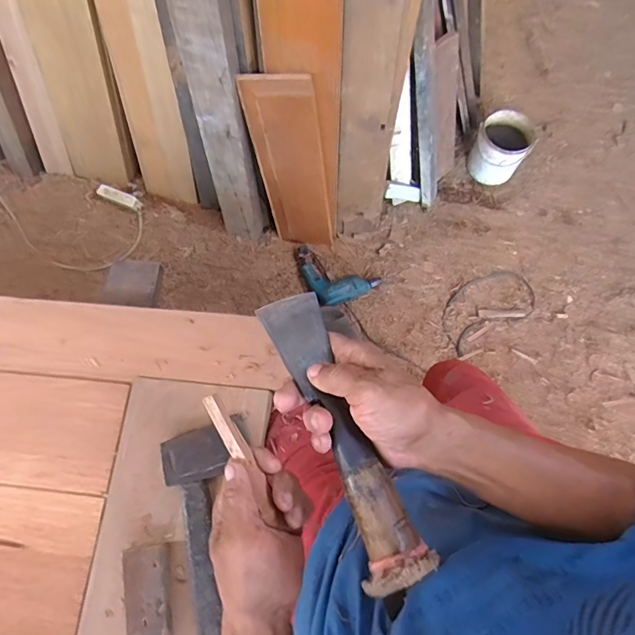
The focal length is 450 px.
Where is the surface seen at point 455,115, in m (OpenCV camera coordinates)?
(0.457, -0.670, 1.491)

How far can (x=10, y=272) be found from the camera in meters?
1.444

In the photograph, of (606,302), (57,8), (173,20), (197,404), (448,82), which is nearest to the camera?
(197,404)

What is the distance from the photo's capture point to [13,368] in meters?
0.676

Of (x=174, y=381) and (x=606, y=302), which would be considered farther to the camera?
(x=606, y=302)

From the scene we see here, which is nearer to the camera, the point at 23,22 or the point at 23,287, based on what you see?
the point at 23,22

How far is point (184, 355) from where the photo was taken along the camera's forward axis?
660 millimetres

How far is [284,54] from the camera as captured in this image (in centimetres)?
98.6

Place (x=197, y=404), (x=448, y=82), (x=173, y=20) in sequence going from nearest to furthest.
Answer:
(x=197, y=404)
(x=173, y=20)
(x=448, y=82)

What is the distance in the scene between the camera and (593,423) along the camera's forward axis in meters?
1.331

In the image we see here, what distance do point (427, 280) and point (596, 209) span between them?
71.0cm

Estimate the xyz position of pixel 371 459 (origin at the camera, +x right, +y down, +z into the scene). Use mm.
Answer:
(41, 109, 345)

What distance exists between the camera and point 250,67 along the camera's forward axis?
105.4cm

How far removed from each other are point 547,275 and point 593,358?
0.307m

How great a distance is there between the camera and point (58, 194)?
5.261 ft

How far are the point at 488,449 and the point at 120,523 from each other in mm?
497

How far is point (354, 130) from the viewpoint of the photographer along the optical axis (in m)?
1.168

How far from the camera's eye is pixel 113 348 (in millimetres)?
672

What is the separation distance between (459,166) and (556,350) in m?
0.728

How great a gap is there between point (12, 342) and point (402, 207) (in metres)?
1.243

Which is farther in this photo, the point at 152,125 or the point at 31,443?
the point at 152,125

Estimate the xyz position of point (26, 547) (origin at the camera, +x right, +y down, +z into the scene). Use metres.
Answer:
(-0.391, 0.309, 0.603)

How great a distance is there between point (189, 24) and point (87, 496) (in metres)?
0.907
